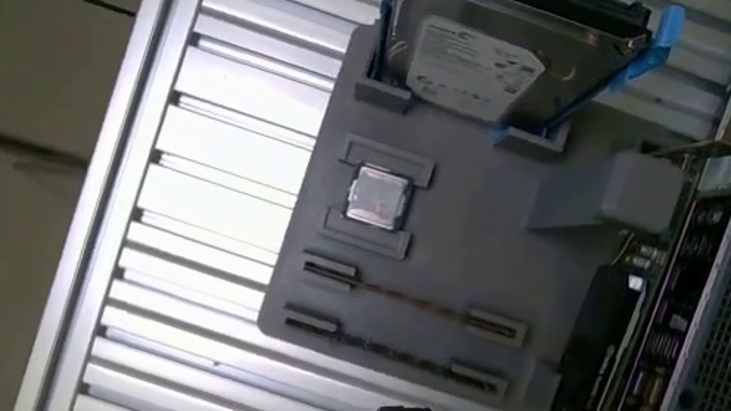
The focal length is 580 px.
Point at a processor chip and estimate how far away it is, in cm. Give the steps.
Location: (378, 201)
Edge pixels: (349, 188), (405, 206)
Apparent size = √((405 - 349)² + (206 - 188)²) = 59 px
True size ≈ 3.6 cm
Distance = focal length × true size / apparent size = 580 × 3.6 / 59 = 35.4 cm
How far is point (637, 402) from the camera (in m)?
0.353
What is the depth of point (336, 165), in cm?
36.3
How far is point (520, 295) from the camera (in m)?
0.371
